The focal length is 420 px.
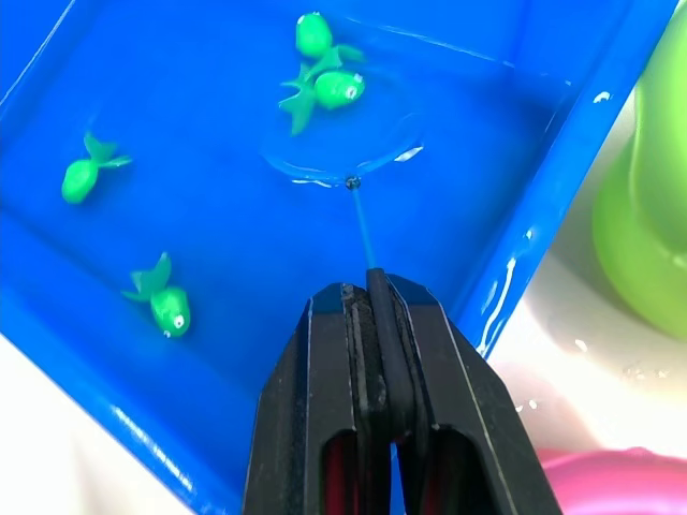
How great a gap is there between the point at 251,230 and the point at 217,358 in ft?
0.182

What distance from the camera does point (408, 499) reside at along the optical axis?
6.3cm

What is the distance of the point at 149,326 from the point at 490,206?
0.150m

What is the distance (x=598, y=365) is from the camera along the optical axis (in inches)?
6.39

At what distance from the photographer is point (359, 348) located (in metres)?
0.067

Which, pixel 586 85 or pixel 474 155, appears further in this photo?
pixel 474 155

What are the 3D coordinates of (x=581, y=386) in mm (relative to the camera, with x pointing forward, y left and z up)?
(162, -93, -52)

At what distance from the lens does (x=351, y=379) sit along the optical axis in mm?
61

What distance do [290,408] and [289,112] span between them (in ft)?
0.521

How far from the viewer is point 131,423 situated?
0.102m

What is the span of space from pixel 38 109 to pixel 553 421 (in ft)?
0.976

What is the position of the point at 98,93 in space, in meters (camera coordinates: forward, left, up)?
(0.223, 0.132, 0.086)

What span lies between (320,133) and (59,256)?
13.9 cm

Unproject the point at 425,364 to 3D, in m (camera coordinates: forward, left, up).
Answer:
(0.062, -0.012, -0.016)

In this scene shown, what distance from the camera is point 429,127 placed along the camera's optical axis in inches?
6.98

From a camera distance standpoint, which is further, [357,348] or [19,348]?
[19,348]

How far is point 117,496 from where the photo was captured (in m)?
0.152

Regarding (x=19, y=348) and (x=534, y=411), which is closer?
(x=19, y=348)

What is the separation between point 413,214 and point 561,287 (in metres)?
0.066

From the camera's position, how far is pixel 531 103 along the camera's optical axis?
171mm

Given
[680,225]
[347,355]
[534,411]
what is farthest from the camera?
[534,411]

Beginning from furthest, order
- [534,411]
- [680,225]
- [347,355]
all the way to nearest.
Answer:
1. [534,411]
2. [680,225]
3. [347,355]

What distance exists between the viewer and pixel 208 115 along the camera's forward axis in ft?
0.665
